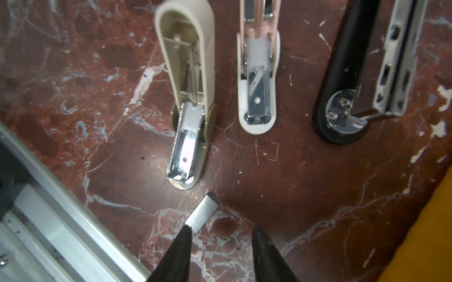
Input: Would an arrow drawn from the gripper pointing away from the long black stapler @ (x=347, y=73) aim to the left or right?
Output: left
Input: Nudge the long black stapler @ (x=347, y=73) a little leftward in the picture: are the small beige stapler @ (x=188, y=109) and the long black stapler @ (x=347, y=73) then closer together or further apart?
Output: closer together
